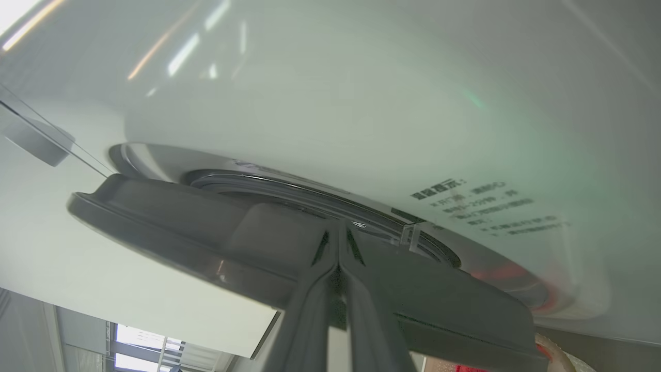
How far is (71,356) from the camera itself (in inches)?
92.58
